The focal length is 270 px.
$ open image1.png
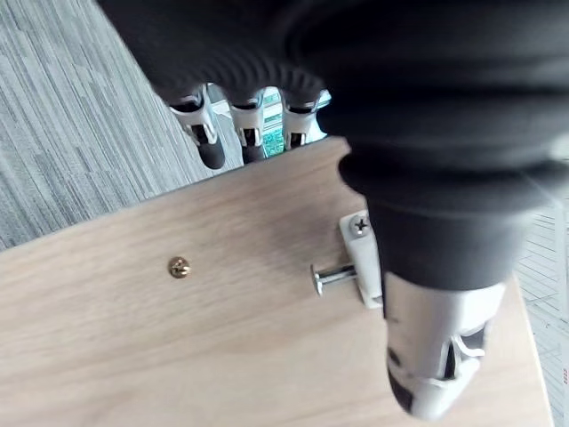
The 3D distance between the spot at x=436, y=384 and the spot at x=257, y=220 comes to 7.8 centimeters.
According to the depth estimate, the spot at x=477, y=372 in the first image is 10.8 centimeters from the camera.
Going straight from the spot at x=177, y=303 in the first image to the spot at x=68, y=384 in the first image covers 7.6 centimeters.
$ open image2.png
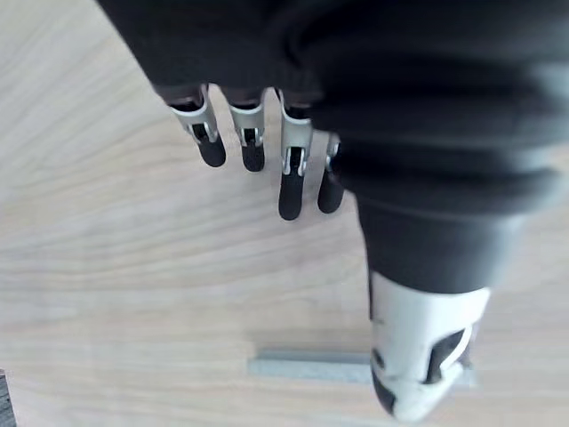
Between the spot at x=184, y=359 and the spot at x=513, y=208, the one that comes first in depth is the spot at x=513, y=208.
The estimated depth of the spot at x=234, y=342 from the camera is 24.2 centimeters.
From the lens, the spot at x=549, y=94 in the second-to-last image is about 3.9 centimeters away.
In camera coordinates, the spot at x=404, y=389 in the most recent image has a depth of 6.4 centimeters.
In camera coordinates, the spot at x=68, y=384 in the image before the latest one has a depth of 13.0 centimeters.
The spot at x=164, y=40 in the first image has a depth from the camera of 6.0 centimeters.
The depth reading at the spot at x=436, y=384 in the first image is 6.5 centimeters.
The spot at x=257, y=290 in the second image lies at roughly 23.0 centimeters from the camera.
